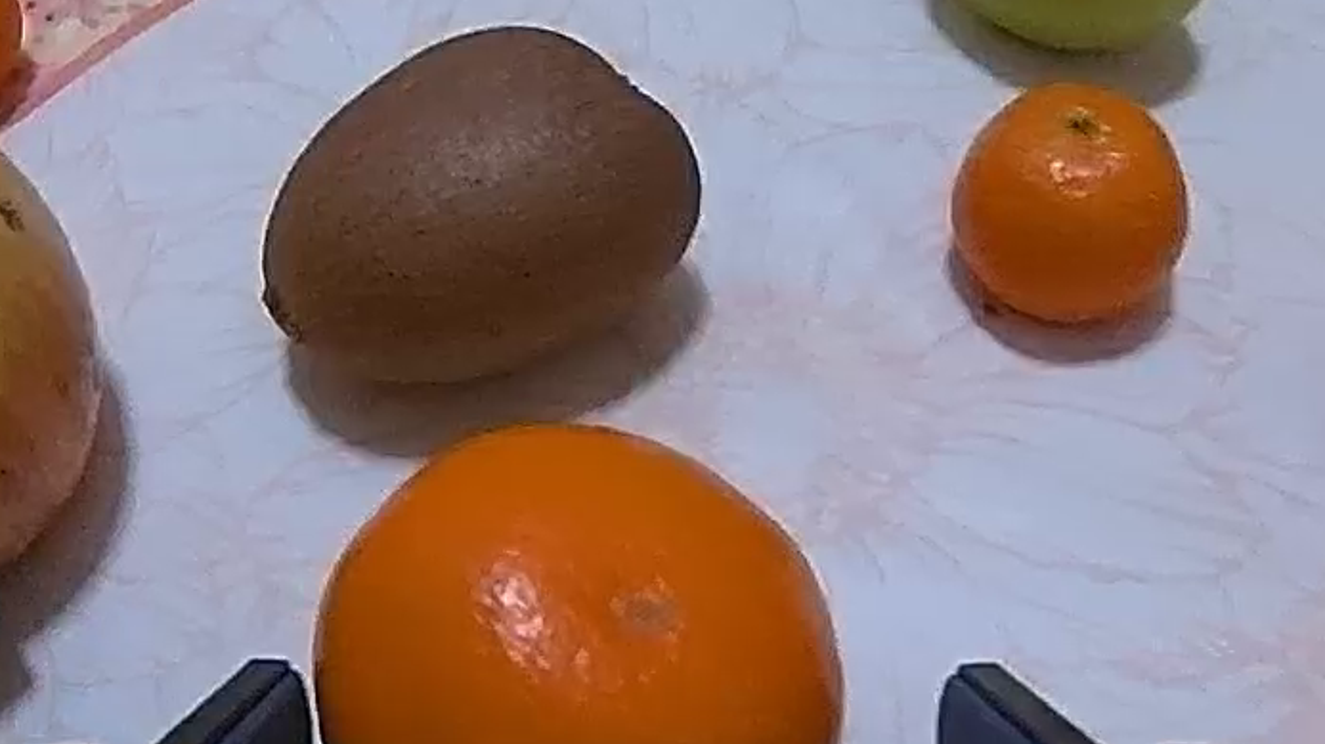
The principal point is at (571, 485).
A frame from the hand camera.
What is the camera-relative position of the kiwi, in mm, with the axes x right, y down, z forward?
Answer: (-15, -21, 189)
